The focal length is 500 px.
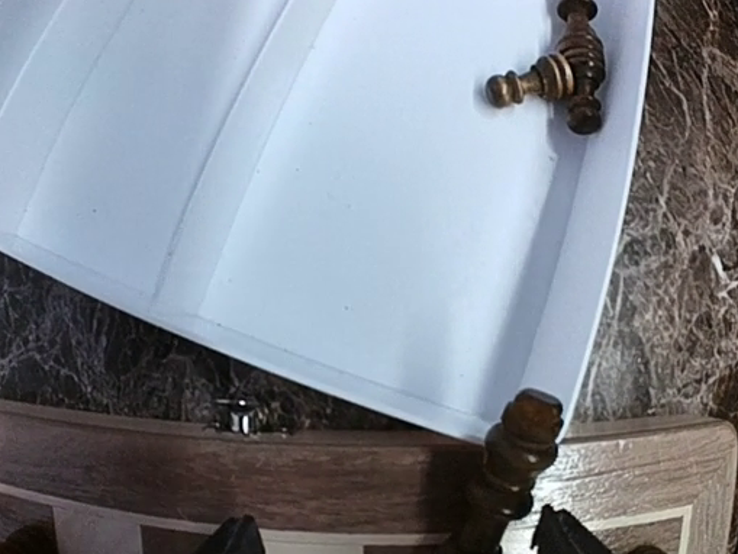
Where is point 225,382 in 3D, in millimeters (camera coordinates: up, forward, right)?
(-32, 144, -44)

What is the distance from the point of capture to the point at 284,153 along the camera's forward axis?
150 mm

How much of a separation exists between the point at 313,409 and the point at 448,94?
0.107 metres

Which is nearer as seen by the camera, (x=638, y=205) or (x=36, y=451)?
(x=36, y=451)

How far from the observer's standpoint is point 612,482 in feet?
0.375

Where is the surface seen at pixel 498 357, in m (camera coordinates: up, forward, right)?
(-0.024, 0.142, 0.038)

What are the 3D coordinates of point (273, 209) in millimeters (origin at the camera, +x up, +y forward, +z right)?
(20, 148, -29)

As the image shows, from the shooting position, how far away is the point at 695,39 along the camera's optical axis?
6.21 inches

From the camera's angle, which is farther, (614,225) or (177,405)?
(177,405)

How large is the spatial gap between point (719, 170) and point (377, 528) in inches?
6.63

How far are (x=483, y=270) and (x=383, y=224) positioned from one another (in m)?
0.033

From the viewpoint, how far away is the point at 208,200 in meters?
0.149

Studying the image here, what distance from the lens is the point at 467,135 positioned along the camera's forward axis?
15.0 cm

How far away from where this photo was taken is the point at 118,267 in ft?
0.479

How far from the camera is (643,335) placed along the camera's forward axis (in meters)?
0.143

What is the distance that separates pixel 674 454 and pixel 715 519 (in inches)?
1.15

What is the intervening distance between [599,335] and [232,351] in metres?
0.109

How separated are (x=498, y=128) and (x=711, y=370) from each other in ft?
0.364

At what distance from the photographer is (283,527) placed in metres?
0.115

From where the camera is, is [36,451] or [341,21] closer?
[36,451]

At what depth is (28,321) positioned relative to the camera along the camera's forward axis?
0.148 metres
